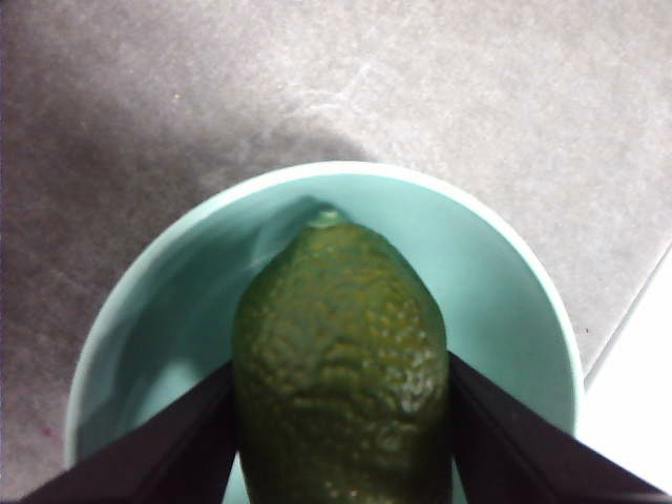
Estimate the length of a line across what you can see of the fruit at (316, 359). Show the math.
Physical span ≈ 4.2 cm
Edge pixels: (233, 361), (446, 357)
Span in the image = √((446 − 233)² + (361 − 357)²) = 213 px
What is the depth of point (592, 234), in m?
0.195
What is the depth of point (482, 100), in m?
0.184
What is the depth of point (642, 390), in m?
0.201
